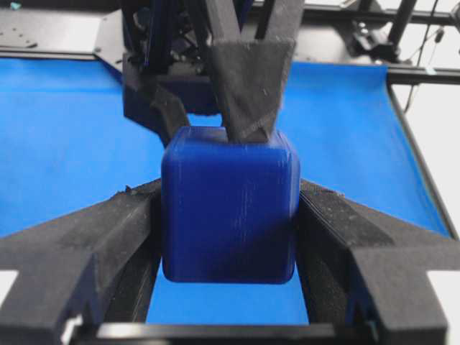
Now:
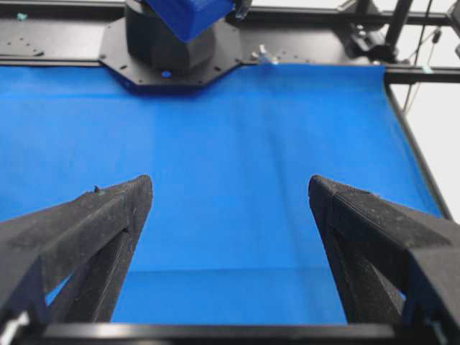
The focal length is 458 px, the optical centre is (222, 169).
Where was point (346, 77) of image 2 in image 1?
[347, 77]
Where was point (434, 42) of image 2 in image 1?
[437, 41]
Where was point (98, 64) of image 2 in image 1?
[93, 57]
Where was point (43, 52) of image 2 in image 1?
[36, 44]
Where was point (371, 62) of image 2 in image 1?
[373, 61]
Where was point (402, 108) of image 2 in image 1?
[403, 108]
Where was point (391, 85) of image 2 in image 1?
[392, 86]
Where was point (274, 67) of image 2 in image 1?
hidden
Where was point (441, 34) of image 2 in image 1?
[444, 33]
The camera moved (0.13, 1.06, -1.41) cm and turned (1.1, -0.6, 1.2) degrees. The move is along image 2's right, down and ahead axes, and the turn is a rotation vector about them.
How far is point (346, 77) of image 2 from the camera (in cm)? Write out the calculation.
Same point in image 1: (347, 77)
Lens distortion: small
With the camera's turn undone = (347, 77) rotated by (-1.1, 0.6, -1.2) degrees = (350, 83)
Disparity in y = 83 - 77 = 6 px, too small to triangulate
Estimated depth ≈ 64.5 cm
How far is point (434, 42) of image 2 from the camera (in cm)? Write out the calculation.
Same point in image 1: (437, 41)
Lens distortion: small
With the camera's turn undone = (437, 41) rotated by (-1.1, 0.6, -1.2) degrees = (439, 45)
Disparity in x = 439 - 434 = 5 px, too small to triangulate
Estimated depth ≈ 73.4 cm
